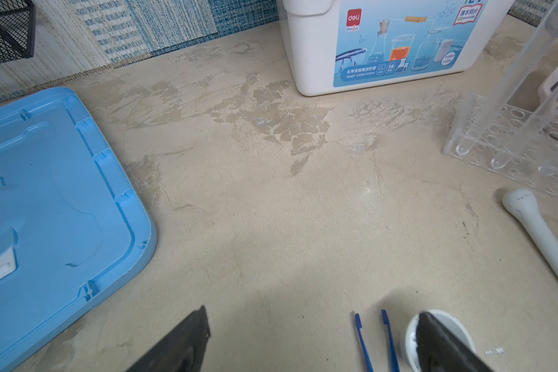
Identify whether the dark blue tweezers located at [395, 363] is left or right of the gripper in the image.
Going by the photo, right.
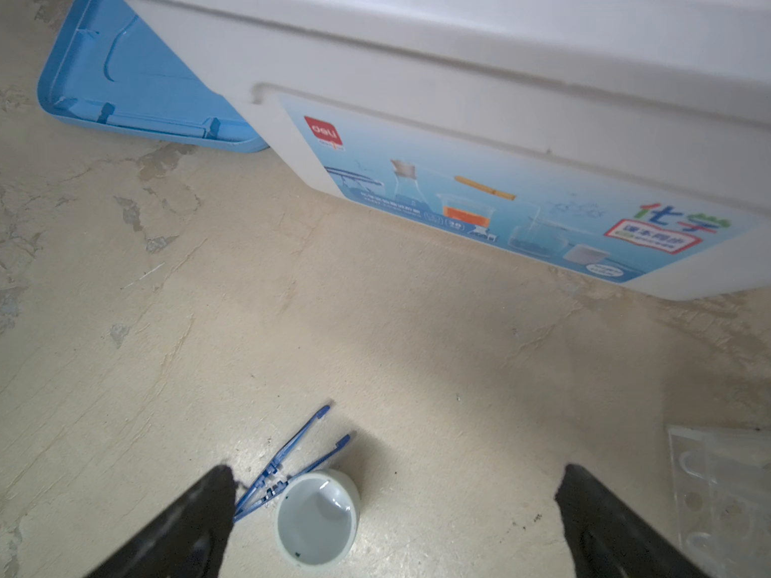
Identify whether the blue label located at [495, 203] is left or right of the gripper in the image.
Going by the photo, right.
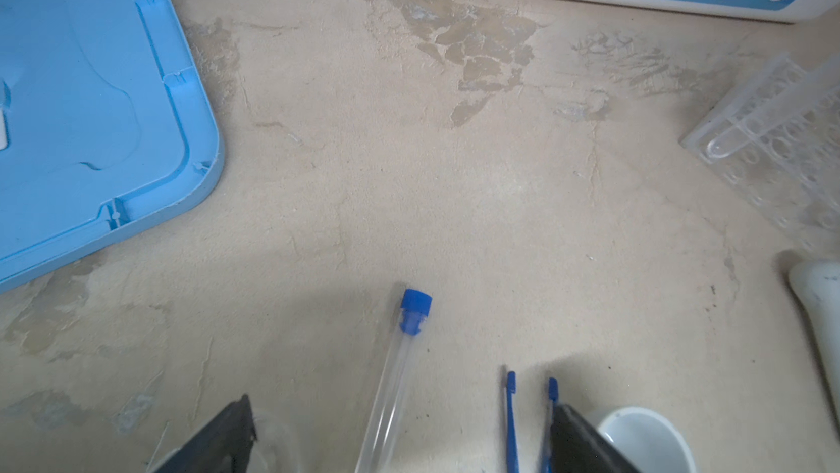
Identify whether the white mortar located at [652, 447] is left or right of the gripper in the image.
Going by the photo, right.
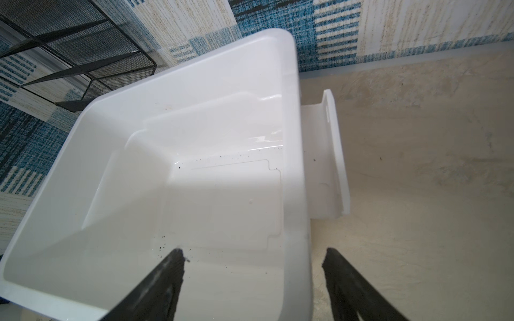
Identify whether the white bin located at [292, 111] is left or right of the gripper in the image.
Going by the photo, right.
